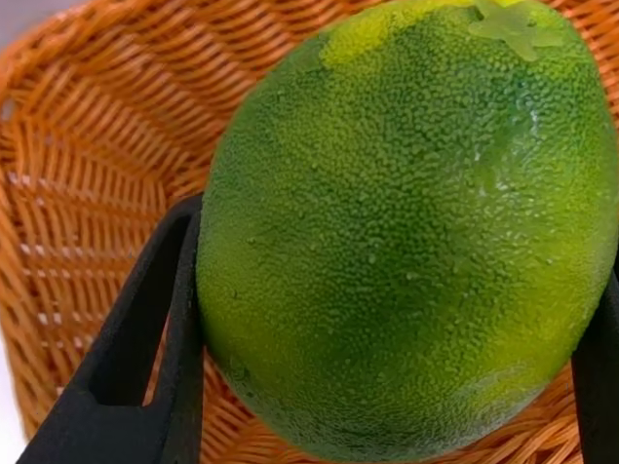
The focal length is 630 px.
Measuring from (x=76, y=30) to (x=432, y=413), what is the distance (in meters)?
0.197

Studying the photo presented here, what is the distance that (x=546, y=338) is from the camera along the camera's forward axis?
0.084 m

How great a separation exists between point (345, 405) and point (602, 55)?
22.9 cm

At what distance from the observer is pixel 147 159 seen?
0.280 meters

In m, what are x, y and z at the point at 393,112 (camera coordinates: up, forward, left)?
(0.015, 0.078, -0.010)

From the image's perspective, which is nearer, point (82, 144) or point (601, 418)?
point (601, 418)

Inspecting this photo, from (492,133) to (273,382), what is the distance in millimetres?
45

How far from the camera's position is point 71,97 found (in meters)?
0.244

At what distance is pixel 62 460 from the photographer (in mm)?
75

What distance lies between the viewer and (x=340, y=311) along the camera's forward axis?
81 mm

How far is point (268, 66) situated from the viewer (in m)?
0.262

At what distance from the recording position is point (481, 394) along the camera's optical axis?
8.5 cm

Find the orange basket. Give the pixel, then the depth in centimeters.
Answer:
(85, 175), 25.5 centimeters

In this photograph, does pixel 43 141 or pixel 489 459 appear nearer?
pixel 489 459

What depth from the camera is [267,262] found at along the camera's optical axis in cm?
8.5

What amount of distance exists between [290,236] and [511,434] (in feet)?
0.375

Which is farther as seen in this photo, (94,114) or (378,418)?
(94,114)

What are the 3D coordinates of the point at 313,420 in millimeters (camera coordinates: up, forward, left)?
(-27, 90, -1)
